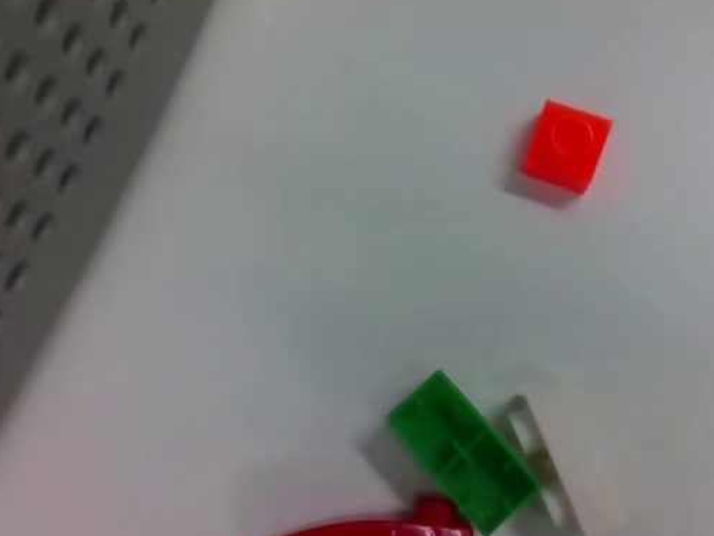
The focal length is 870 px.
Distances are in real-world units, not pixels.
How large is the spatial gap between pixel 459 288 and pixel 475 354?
1.5 cm

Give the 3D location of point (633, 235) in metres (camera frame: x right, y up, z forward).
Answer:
(0.063, 0.007, 0.195)

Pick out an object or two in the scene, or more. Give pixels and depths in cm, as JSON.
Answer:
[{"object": "bin wall", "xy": [36, 130], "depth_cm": 15.0}, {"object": "green block", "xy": [462, 454], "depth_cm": 18.2}, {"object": "small red block", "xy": [567, 143], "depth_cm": 19.1}, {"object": "white block", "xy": [576, 464], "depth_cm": 17.6}]

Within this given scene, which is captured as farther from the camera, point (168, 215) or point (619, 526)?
point (168, 215)

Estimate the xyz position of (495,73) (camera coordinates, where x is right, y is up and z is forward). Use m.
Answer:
(0.032, 0.046, 0.203)

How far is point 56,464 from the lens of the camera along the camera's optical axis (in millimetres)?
198

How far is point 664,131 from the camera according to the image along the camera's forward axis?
198 mm

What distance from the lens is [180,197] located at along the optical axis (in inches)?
8.07

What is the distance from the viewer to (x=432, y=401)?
0.184 m

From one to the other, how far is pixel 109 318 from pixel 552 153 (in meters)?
0.107

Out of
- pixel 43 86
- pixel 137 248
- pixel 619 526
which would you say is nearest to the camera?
pixel 43 86

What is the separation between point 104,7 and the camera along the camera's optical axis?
0.154 meters

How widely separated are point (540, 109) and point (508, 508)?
90 mm

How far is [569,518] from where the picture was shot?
0.176m

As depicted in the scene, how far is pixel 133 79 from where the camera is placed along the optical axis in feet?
0.571

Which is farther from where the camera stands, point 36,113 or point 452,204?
point 452,204

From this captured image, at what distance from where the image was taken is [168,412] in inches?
7.80

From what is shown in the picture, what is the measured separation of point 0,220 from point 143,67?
0.045 meters
